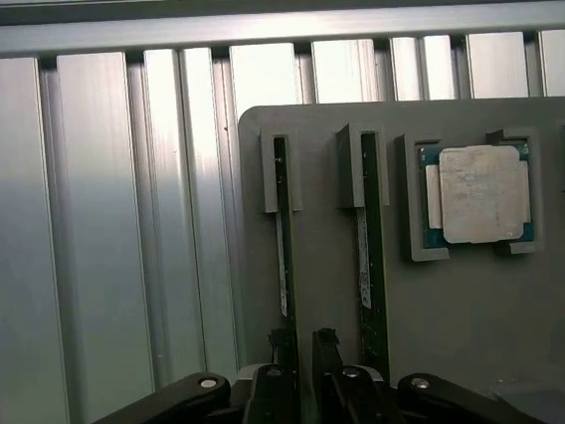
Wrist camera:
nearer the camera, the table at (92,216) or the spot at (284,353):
the spot at (284,353)
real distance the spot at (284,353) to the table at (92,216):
0.117 metres
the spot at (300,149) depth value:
0.182 metres
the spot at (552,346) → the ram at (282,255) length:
0.142 metres
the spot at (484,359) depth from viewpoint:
0.189 metres
